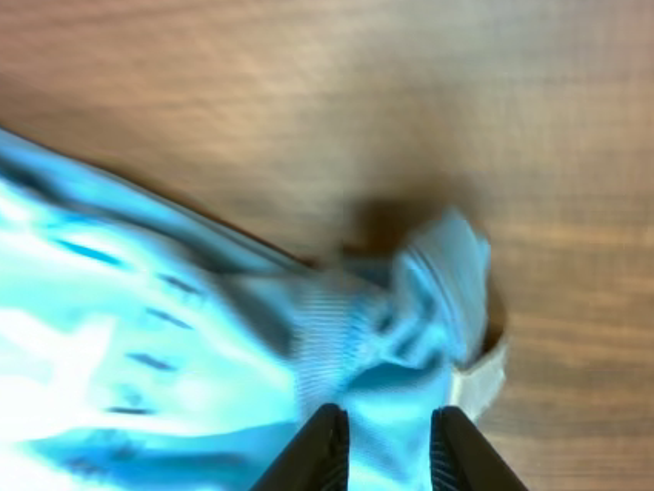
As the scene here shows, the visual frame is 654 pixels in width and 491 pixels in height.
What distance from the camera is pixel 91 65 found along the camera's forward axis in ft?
0.646

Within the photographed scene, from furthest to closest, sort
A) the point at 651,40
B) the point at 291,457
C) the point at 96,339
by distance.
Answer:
the point at 96,339, the point at 651,40, the point at 291,457

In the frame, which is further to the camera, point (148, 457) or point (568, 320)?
point (148, 457)

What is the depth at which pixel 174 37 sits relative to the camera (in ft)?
0.620

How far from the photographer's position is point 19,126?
20.8 centimetres

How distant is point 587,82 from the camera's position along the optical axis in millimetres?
166

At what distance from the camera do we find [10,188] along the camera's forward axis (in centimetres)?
20.7

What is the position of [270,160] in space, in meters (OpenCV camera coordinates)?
(-0.021, -0.032, 0.194)

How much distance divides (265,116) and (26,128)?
0.094 m

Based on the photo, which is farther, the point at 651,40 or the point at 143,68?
the point at 143,68

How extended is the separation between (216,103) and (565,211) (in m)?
0.137

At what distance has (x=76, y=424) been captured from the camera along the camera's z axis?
23.2 cm

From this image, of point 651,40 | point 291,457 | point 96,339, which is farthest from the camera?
point 96,339

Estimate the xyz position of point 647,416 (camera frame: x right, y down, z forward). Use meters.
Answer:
(0.133, 0.072, 0.192)

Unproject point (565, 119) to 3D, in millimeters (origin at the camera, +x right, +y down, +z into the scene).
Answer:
(86, -46, 171)

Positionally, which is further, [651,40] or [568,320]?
[568,320]

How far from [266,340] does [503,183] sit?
0.109 metres

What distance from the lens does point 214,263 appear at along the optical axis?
0.206 meters

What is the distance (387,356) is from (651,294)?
110mm

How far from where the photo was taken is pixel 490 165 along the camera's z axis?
17.9 centimetres

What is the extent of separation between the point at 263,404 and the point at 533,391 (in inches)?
4.40

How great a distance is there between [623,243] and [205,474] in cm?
19.8

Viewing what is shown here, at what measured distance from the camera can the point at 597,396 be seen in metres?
0.194
